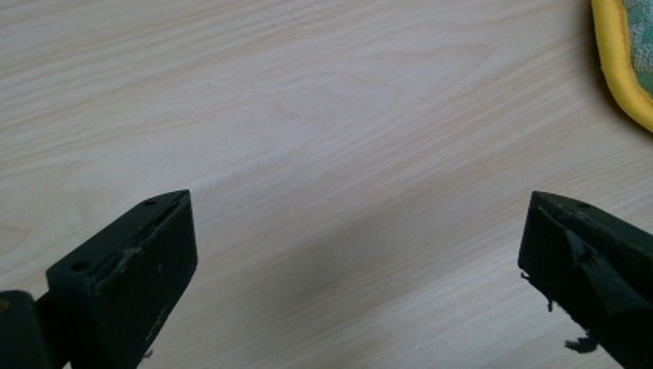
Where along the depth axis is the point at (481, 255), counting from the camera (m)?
0.152
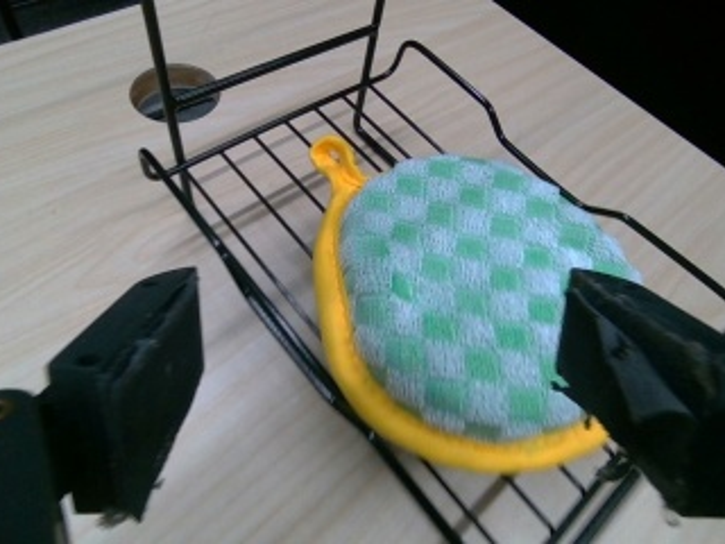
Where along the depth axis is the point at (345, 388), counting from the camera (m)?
0.157
